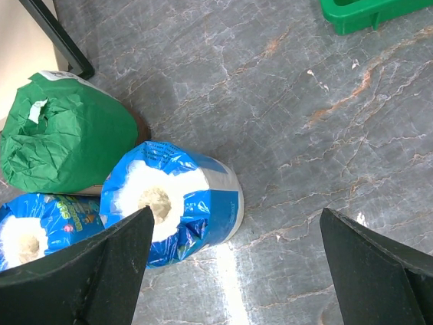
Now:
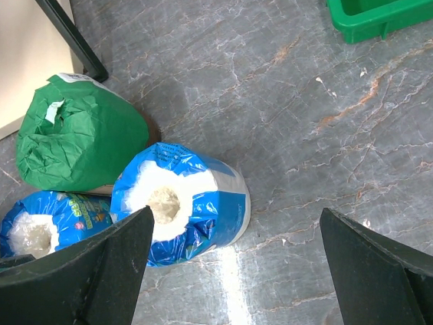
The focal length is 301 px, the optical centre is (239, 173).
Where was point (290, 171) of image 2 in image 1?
[283, 166]
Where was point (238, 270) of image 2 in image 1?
[233, 268]
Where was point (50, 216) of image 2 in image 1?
[38, 219]
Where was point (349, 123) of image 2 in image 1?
[342, 116]
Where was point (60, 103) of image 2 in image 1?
[44, 102]
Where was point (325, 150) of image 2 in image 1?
[318, 144]
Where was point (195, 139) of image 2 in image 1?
[186, 135]
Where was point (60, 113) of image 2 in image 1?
[44, 112]
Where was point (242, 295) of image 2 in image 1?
[237, 292]
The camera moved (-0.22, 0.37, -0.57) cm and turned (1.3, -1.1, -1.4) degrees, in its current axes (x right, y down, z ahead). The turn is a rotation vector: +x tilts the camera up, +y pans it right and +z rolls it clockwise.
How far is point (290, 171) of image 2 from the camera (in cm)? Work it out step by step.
Match in image 1: (283, 166)
Lens distortion: small
Corrected for the turn = (283, 166) rotated by (-1.3, 1.1, 1.4) degrees = (289, 174)
Parallax in y = 174 - 171 = 3 px, too small to triangulate
Depth ≈ 34.0 cm
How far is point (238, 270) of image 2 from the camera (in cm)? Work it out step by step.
Match in image 1: (233, 268)
Lens distortion: small
Corrected for the turn = (233, 268) rotated by (-1.3, 1.1, 1.4) degrees = (236, 275)
Parallax in y = 275 - 270 = 5 px, too small to triangulate
Depth ≈ 34.5 cm
